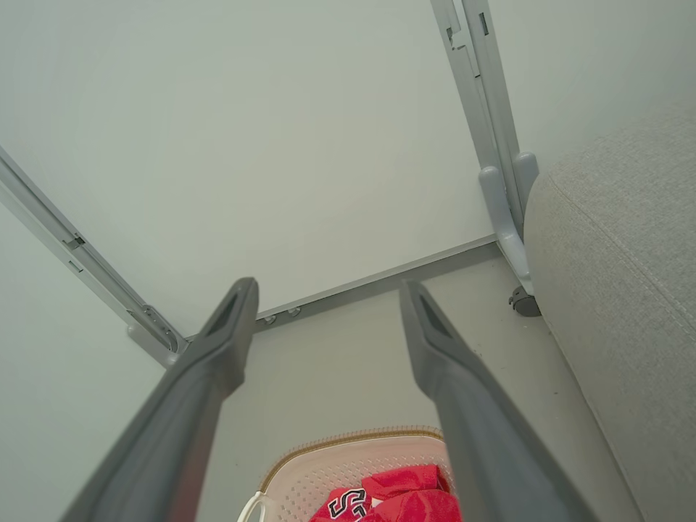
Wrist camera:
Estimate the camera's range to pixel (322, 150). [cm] Approximately 73.8 cm.
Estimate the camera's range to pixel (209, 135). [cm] Approximately 72.4 cm.
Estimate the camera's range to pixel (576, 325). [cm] Approximately 39.5 cm.
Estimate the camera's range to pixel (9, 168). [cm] Approximately 75.0 cm.
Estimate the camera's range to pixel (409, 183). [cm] Approximately 77.2 cm.
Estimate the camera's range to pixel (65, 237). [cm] Approximately 83.6 cm.
